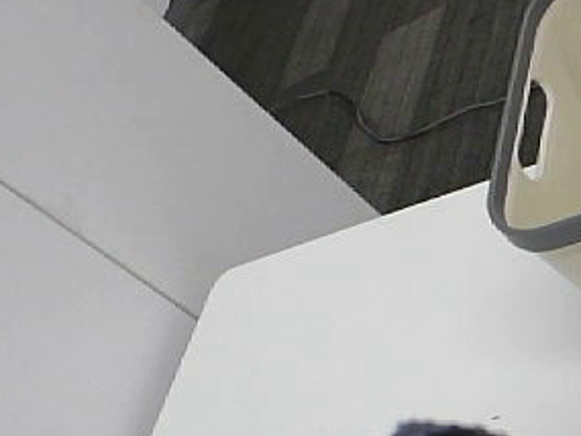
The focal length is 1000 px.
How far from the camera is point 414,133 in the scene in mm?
2459

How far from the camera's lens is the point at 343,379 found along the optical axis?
957 millimetres

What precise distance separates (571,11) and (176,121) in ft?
2.56

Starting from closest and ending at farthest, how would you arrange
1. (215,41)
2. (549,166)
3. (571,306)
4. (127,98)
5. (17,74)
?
(549,166) → (571,306) → (17,74) → (127,98) → (215,41)

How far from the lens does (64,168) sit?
122.8 centimetres

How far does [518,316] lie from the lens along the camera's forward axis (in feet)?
2.72

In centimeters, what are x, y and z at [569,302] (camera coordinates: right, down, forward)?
(22.6, 6.8, 79.6)

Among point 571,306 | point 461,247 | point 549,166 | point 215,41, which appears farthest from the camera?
point 215,41

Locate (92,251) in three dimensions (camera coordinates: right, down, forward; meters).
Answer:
(-0.232, 0.040, 1.221)

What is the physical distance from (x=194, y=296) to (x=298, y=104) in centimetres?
180.1

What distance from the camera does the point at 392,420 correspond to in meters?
0.87

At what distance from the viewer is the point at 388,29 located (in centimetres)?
291.0

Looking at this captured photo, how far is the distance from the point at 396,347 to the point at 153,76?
619 millimetres

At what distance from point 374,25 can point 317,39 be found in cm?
29.6

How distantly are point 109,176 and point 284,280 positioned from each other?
27.5 centimetres

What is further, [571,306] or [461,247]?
[461,247]

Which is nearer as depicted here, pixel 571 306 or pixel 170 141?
pixel 571 306

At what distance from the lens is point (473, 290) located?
89.7 cm

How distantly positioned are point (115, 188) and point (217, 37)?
9.001 ft

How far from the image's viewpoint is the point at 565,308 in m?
0.80

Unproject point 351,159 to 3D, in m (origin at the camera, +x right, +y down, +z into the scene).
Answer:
(0.159, -0.152, 2.621)

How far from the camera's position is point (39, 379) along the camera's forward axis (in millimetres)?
1121
